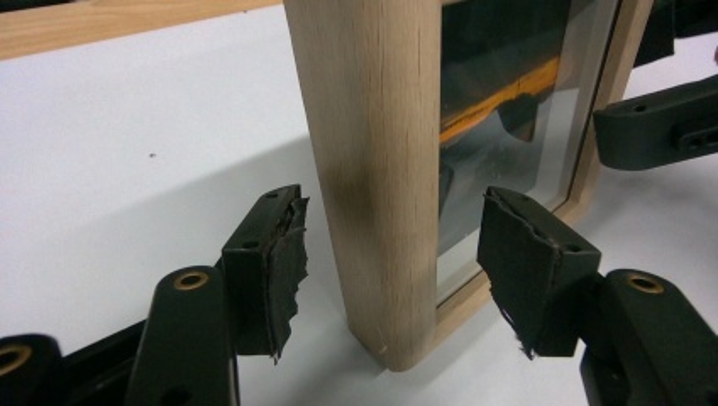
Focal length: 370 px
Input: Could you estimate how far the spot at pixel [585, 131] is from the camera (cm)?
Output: 15.1
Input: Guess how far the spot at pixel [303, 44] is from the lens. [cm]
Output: 7.2
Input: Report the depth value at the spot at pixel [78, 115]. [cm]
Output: 18.4
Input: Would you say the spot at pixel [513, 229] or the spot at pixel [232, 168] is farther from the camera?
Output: spot at pixel [232, 168]
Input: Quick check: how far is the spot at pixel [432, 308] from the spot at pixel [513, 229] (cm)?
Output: 3.3
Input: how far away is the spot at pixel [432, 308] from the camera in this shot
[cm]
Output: 10.3
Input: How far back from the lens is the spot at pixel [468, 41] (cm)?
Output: 10.1
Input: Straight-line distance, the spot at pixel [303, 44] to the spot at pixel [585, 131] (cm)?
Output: 13.0
